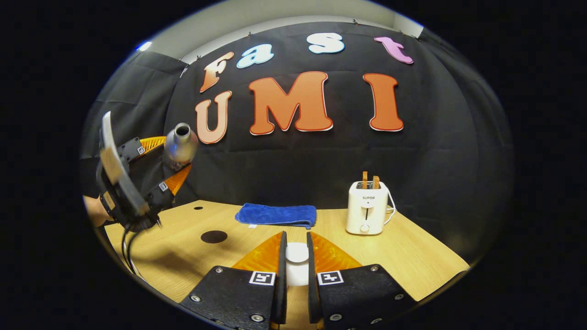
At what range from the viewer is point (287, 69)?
545mm

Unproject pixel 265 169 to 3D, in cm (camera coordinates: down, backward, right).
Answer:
(0.3, -65.0, -12.9)

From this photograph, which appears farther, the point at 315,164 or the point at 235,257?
the point at 315,164

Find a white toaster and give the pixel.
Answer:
(367, 207)

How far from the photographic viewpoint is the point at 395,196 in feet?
1.742

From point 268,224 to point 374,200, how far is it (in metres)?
0.395

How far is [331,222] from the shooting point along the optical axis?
512mm

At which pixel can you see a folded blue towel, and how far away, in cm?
(276, 215), 57.9 cm

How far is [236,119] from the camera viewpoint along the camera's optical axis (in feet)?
2.089

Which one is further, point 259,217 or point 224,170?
point 224,170

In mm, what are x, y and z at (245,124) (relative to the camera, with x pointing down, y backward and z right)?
(-236, -631, -229)

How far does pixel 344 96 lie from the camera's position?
0.507 m

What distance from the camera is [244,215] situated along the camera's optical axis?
55.7cm

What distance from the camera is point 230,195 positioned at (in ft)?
2.393

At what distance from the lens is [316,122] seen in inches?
22.03

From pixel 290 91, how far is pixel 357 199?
1.798ft

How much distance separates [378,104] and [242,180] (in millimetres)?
738

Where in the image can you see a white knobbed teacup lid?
(297, 253)

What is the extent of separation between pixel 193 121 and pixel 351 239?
41.13 inches

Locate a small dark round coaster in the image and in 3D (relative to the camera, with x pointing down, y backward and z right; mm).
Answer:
(213, 237), at (271, -401, -281)

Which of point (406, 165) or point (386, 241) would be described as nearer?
point (386, 241)
